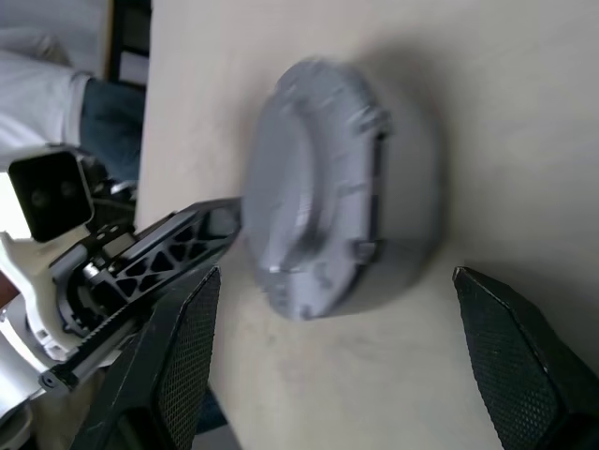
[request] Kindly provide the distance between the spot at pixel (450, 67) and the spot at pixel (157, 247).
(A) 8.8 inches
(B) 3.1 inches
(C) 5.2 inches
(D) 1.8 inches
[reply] C
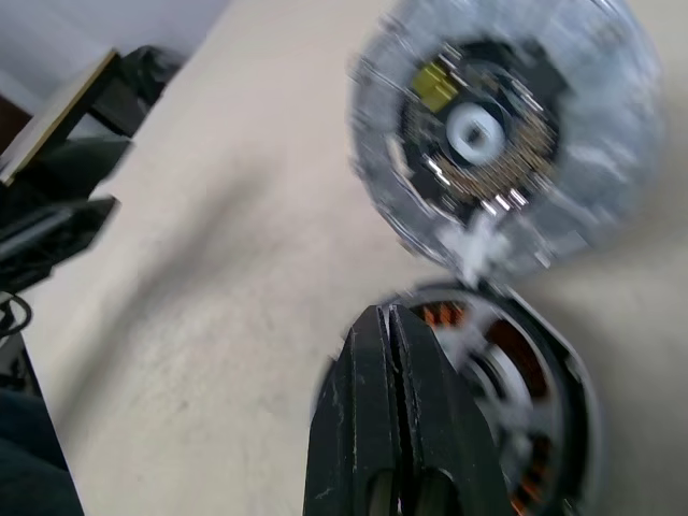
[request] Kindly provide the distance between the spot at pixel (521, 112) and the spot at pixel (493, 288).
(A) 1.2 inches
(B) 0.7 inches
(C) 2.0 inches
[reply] C
